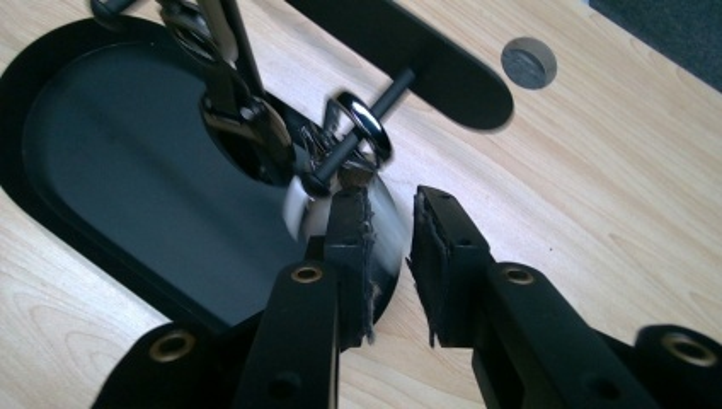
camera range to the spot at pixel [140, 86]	10.9 inches
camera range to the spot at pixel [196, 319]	9.8 inches
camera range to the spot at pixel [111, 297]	9.8 inches
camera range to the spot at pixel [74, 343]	9.6 inches
